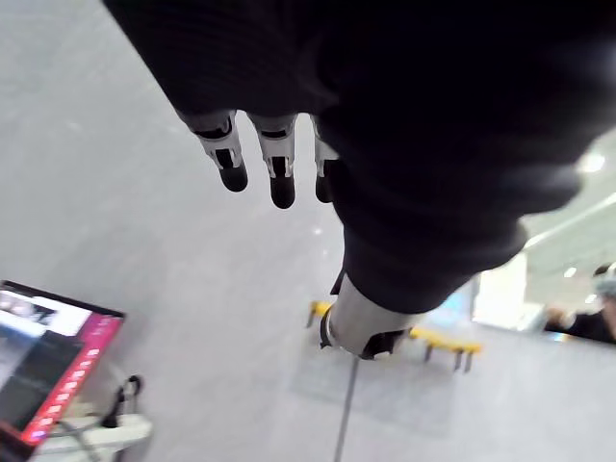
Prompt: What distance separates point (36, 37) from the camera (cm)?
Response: 106.2

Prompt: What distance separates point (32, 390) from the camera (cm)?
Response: 46.3

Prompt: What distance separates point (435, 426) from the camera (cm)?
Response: 53.9

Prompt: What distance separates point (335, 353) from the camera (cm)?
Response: 60.1

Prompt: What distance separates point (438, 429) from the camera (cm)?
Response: 53.7

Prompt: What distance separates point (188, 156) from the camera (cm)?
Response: 79.6

